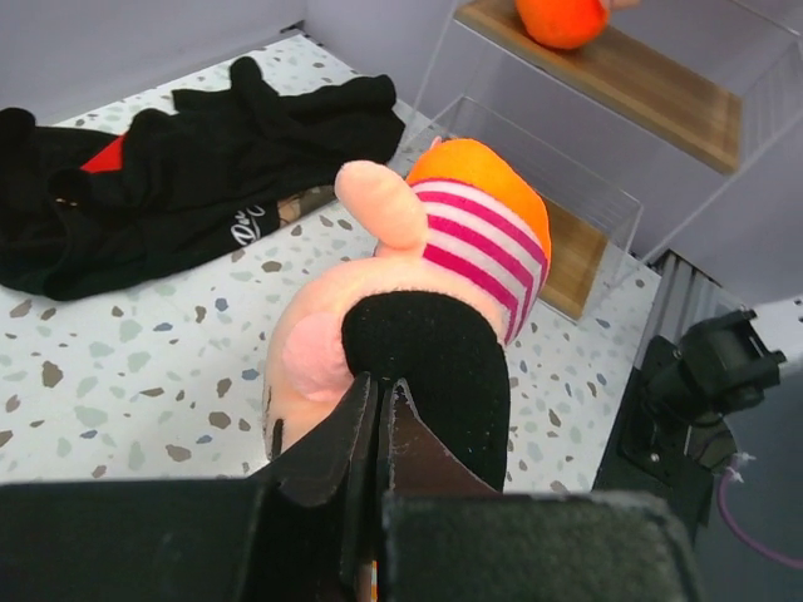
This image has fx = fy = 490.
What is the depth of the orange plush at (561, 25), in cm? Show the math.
Actual span ≈ 7.0 cm
Edges: (525, 25), (605, 25)
Span in pixels = 605 − 525 = 80 px
Depth = focal length × actual span / span in pixels = 490 × 7.0 / 80 = 42.9 cm
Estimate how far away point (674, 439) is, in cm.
54.8
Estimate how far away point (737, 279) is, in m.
0.74
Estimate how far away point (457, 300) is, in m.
0.17
